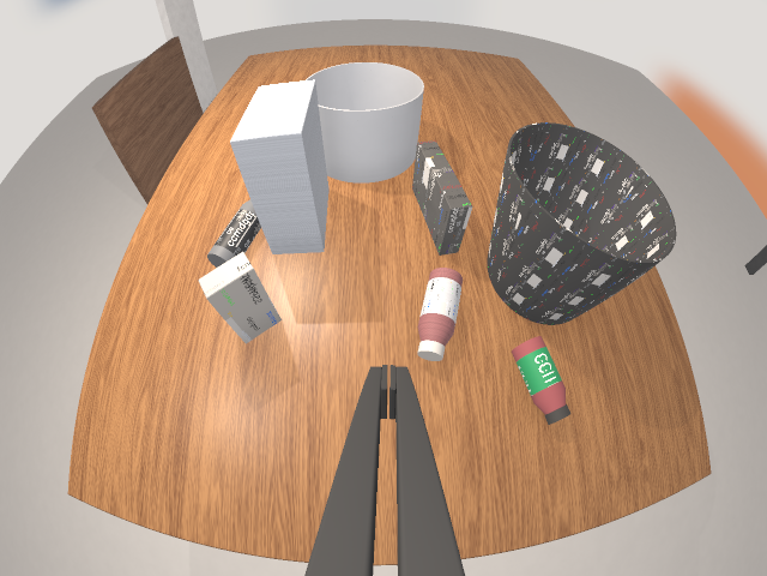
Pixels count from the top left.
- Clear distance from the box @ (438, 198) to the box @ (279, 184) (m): 0.140 m
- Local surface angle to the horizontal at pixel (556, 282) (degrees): 82 deg
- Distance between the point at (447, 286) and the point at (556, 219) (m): 0.236 m
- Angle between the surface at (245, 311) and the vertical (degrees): 0 deg
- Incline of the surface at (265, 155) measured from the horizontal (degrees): 90 deg
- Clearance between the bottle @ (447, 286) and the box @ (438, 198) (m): 0.049 m
